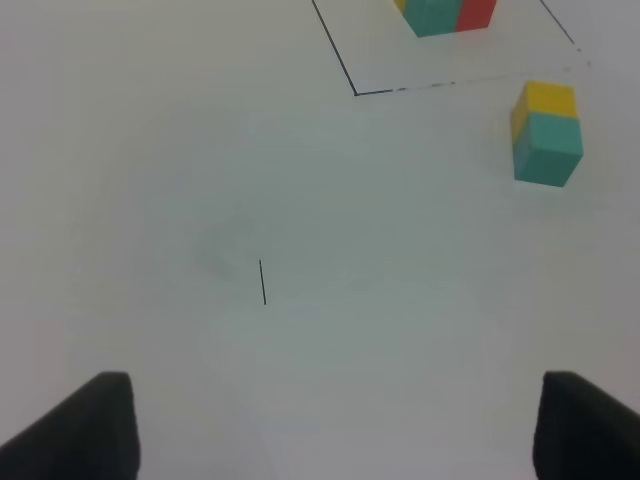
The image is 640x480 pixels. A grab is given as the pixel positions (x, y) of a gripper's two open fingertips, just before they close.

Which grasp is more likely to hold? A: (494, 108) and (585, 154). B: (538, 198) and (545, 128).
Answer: A

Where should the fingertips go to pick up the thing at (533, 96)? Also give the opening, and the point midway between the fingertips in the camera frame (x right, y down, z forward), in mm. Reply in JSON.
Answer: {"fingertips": [[486, 126], [589, 138]], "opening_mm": 86, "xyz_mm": [179, -94, 513]}

